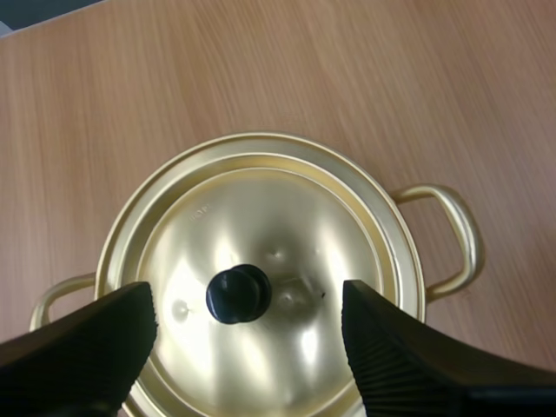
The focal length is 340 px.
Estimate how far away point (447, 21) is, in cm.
26.5
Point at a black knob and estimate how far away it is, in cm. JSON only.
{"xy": [239, 294], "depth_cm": 14.3}
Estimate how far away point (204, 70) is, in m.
0.287
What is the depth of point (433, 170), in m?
0.243
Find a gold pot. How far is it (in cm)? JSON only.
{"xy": [470, 240], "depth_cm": 14.3}
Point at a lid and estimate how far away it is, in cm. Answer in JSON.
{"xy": [287, 218], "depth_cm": 18.0}
